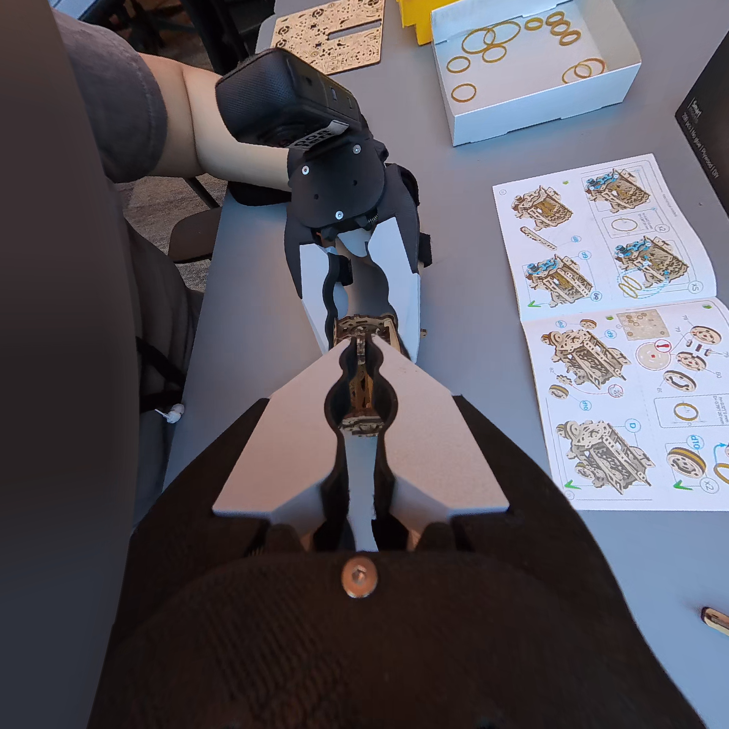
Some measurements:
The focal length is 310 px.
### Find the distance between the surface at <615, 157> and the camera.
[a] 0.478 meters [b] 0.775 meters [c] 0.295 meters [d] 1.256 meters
c

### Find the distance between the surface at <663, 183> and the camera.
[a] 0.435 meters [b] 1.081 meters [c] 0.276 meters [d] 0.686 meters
c

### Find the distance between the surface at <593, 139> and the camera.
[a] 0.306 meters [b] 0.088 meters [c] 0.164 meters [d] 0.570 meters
a

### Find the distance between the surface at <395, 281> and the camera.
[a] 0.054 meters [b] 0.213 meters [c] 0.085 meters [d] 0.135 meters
b

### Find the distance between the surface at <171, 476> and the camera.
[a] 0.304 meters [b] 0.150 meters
a

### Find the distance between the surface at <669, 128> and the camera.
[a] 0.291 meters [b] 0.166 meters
a

